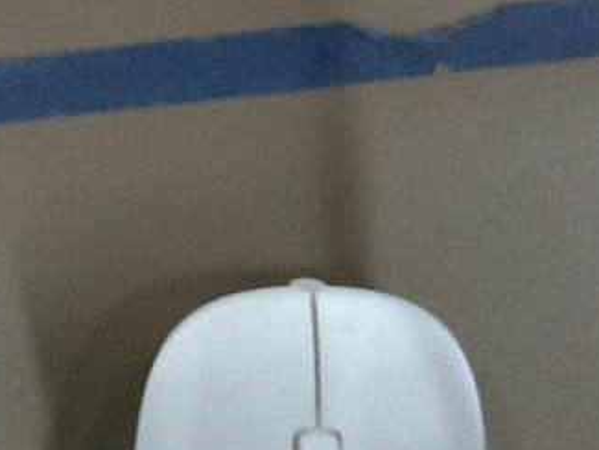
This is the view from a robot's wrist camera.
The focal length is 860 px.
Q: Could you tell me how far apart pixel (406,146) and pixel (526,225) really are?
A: 0.026 m.
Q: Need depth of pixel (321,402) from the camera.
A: 0.132 m.
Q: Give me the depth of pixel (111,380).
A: 0.146 m.
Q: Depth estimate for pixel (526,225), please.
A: 0.150 m.
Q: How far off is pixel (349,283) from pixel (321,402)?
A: 0.024 m.
